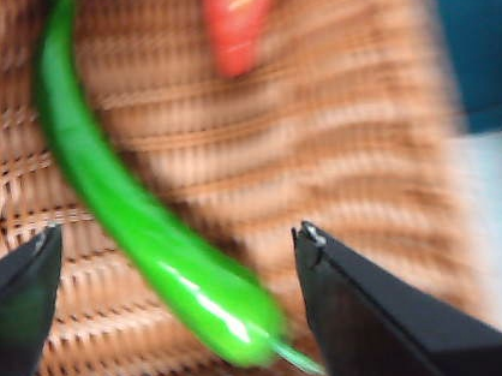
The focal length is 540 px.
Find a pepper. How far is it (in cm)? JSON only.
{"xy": [137, 216], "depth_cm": 19.7}
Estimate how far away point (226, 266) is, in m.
0.197
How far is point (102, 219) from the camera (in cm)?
20.0
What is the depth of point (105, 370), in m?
0.212
